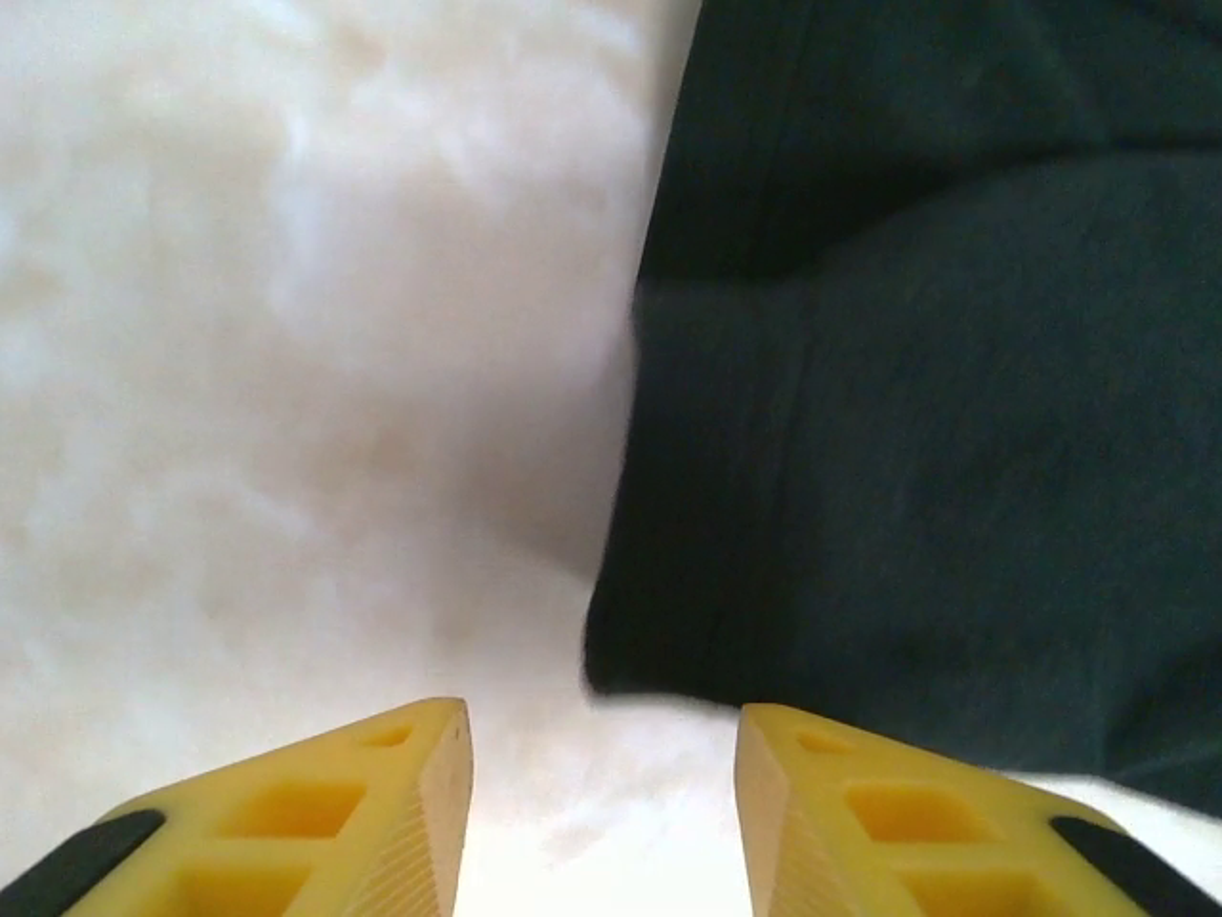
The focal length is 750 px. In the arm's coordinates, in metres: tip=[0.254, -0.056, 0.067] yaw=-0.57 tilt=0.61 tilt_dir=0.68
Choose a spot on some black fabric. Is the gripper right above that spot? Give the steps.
Black fabric: pixel (919, 507)
Spot straight below the gripper: (544, 672)
Offset right in the image: about 0.077 m
Offset up in the image: about 0.032 m
Image right, in the arm's axes = (cos(yaw), sin(yaw)) = (cos(-0.57), sin(-0.57)) = (0.842, -0.540)
Image up, in the arm's axes = (-sin(yaw), cos(yaw)) = (0.540, 0.842)
Move = offset right * image right + offset up * image up = 0.077 * (0.842, -0.540) + 0.032 * (0.540, 0.842) = (0.082, -0.015) m
Target = tip + move = (0.254, -0.056) + (0.082, -0.015) = (0.336, -0.071) m
Length of the move = sqrt(0.082^2 + (-0.015)^2) = 0.083 m
Lined up (within 0.02 m)? 0.083 >= 0.02, so no
